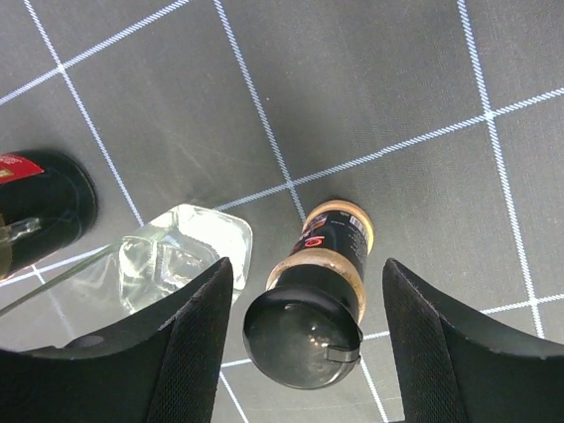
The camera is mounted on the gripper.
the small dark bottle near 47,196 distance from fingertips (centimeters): 17
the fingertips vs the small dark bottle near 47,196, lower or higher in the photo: lower
